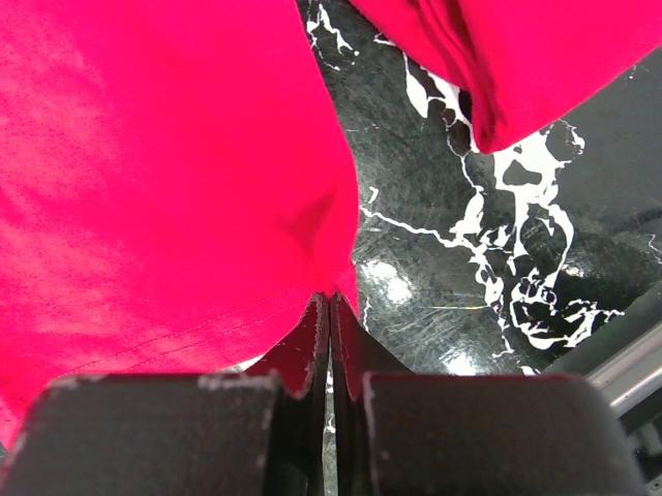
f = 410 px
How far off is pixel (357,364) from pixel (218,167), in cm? Straight line: 9.4cm.
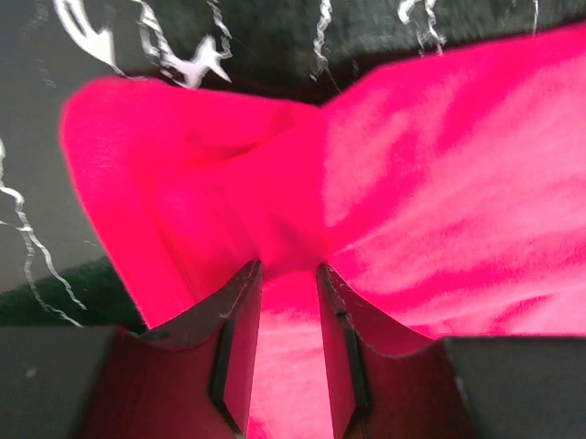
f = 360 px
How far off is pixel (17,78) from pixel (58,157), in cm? Straight line: 3.0cm.
